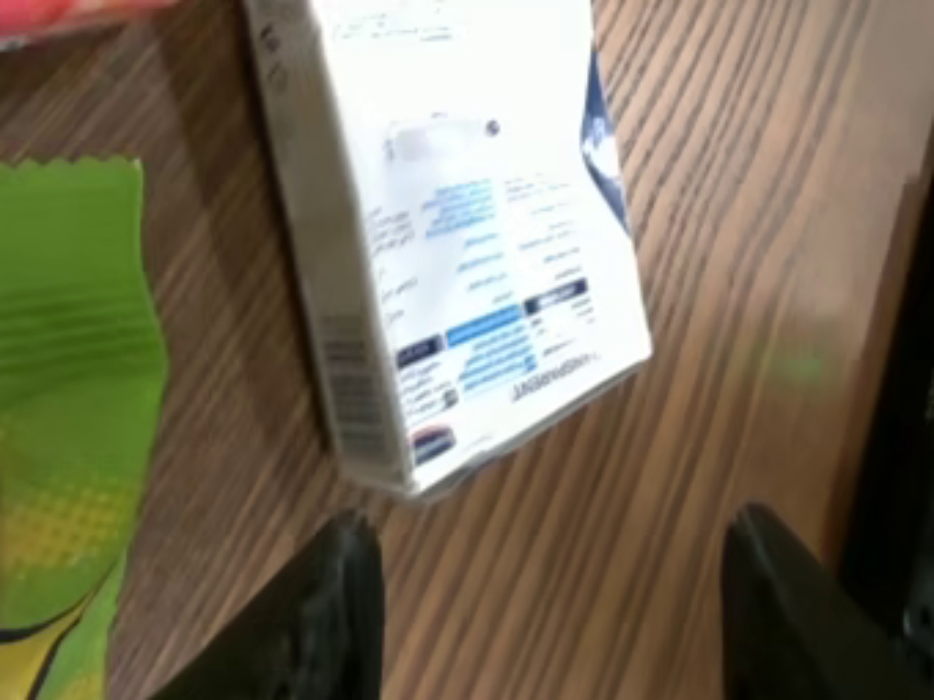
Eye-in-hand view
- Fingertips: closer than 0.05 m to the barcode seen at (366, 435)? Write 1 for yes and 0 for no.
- 0
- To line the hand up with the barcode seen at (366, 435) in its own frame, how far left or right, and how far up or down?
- left 0.036 m; down 0.036 m
